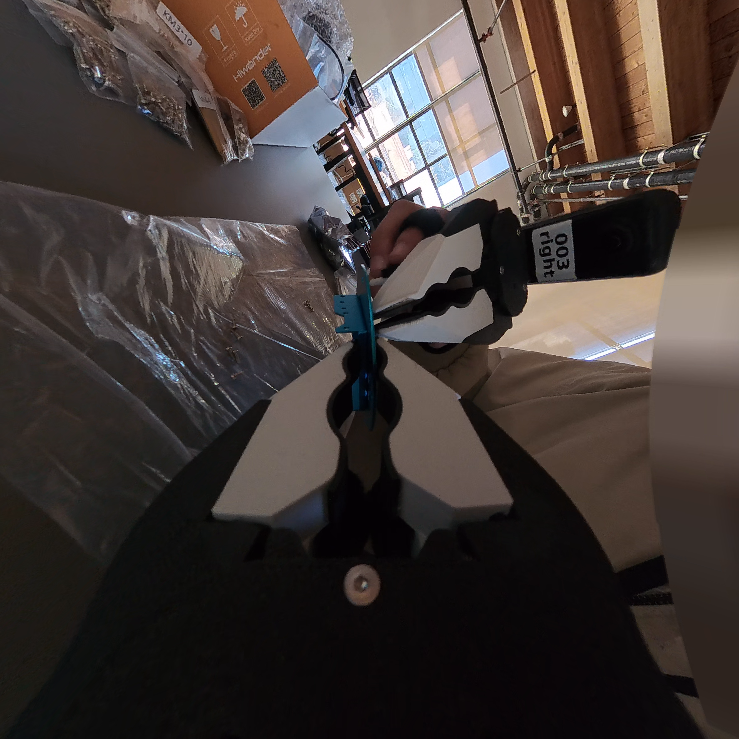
How far away does the spot at (610, 56) sit from the point where this was shot, in mm? Tell me briefly.
Answer: 3372 millimetres or so.
Distance, the spot at (562, 139) to the spot at (351, 25), in mm? Tell me briefly.
Answer: ~3581 millimetres
Would the spot at (328, 81) be more than 220 millimetres from the camera in this shot? Answer yes or no.
Answer: Yes.
distance the spot at (244, 257) and the spot at (271, 529)
I need it in mm. Tell me briefly.
Answer: Estimated: 205 millimetres.
